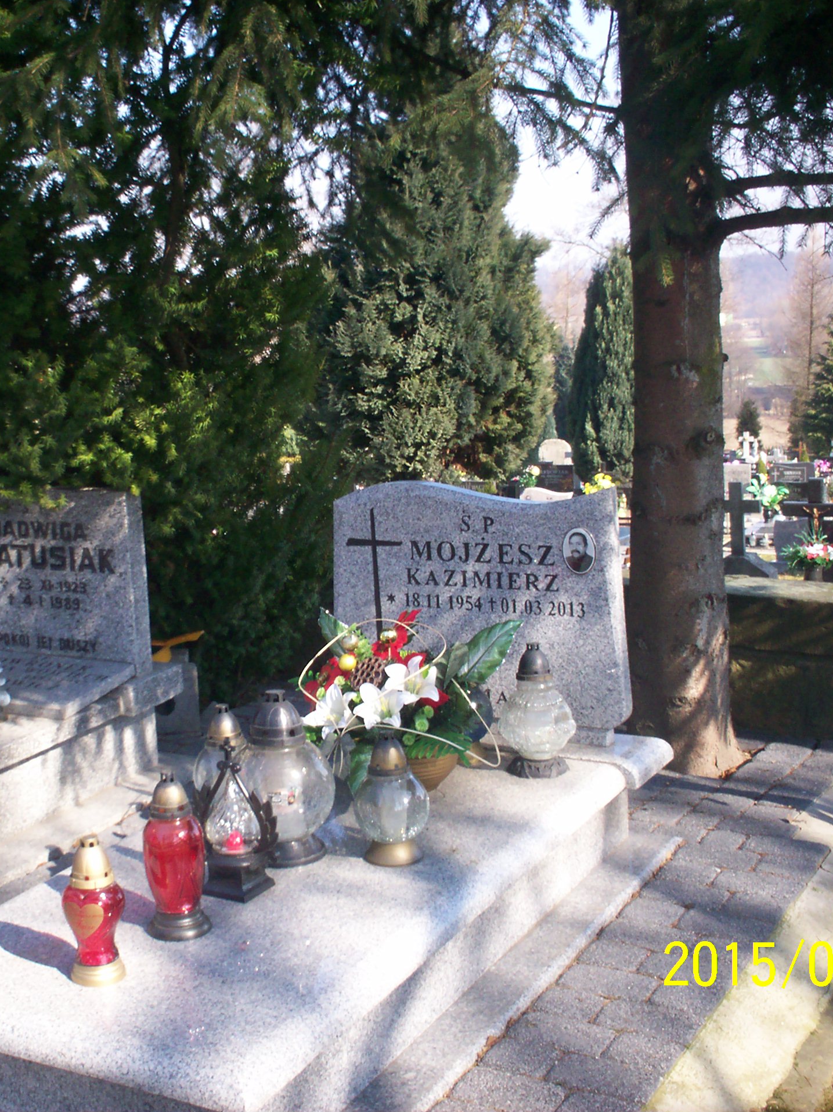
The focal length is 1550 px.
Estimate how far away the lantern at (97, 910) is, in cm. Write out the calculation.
Opposite edges: (94, 833), (93, 987)
Physical size ≈ 28.1 cm
Size in pixels = √((94 - 93)² + (987 - 833)²) = 154 px
Depth = focal length · physical size / size in pixels = 1550 · 28.1 / 154 = 282.8 cm
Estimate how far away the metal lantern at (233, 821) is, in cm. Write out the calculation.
Opposite edges: (229, 742), (231, 900)
Physical size ≈ 32.8 cm
Size in pixels = √((231 - 229)² + (900 - 742)²) = 158 px
Depth = focal length · physical size / size in pixels = 1550 · 32.8 / 158 = 321.8 cm
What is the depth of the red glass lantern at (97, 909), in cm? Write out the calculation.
Opposite edges: (92, 833), (94, 986)
Physical size ≈ 28.1 cm
Size in pixels = √((94 - 92)² + (986 - 833)²) = 153 px
Depth = focal length · physical size / size in pixels = 1550 · 28.1 / 153 = 284.7 cm
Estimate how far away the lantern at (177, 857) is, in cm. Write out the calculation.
Opposite edges: (168, 773), (180, 940)
Physical size ≈ 32.5 cm
Size in pixels = √((180 - 168)² + (940 - 773)²) = 167 px
Depth = focal length · physical size / size in pixels = 1550 · 32.5 / 167 = 301.6 cm
